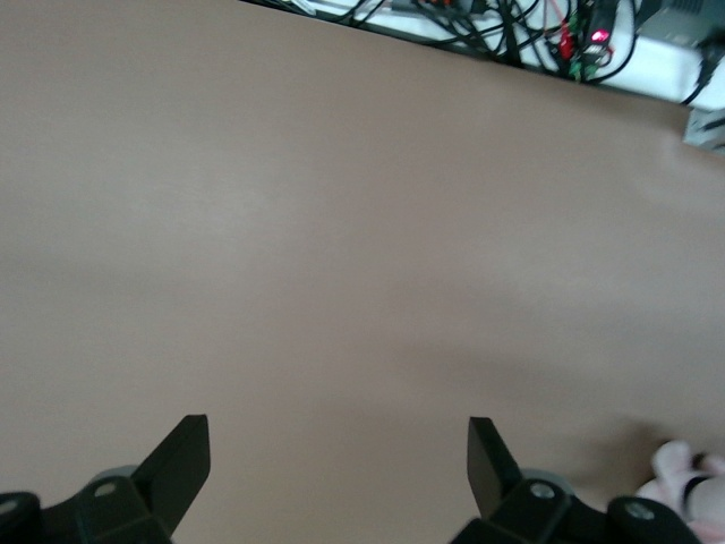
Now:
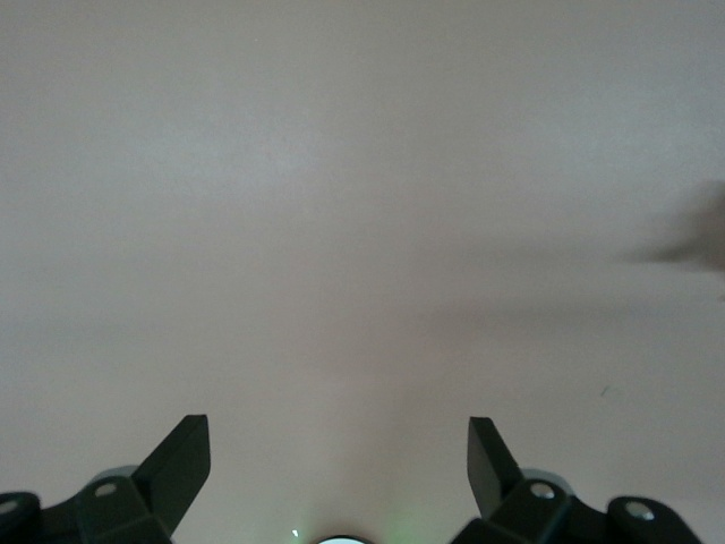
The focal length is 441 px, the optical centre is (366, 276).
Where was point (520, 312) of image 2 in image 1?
[415, 510]
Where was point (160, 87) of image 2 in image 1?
[82, 192]
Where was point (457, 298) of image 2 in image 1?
[350, 482]
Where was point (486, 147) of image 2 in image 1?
[411, 334]
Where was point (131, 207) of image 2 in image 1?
[14, 308]
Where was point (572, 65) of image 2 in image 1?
[511, 274]
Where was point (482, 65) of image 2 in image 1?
[423, 252]
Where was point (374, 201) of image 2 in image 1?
[284, 362]
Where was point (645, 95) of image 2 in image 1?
[575, 319]
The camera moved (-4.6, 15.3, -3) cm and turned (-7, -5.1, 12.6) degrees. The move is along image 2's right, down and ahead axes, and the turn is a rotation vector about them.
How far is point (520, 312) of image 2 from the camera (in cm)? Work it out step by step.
In image 1: (415, 510)
Lens distortion: small
Without the rotation = (415, 510) rotated by (7, 5.1, -12.6) degrees = (494, 429)
Parallax in y = 429 - 312 = 117 px
Pixels from centre = 429 - 276 = 153 px
Depth = (focal length · move down - pixels from centre · move ahead) / parallax = (441 · 15.3 - 153 · (-3)) / 117 = (6747.3 - (-459)) / 117 = 7206.3 / 117 = 61.6 cm
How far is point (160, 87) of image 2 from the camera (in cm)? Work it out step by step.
In image 1: (82, 192)
Lens distortion: small
Without the rotation = (82, 192) rotated by (7, 5.1, -12.6) degrees = (112, 200)
Parallax in y = 200 - 87 = 113 px
Pixels from centre = 200 - 276 = -76 px
Depth = (focal length · move down - pixels from centre · move ahead) / parallax = (441 · 15.3 - (-76) · (-3)) / 113 = (6747.3 - 228) / 113 = 6519.3 / 113 = 57.7 cm
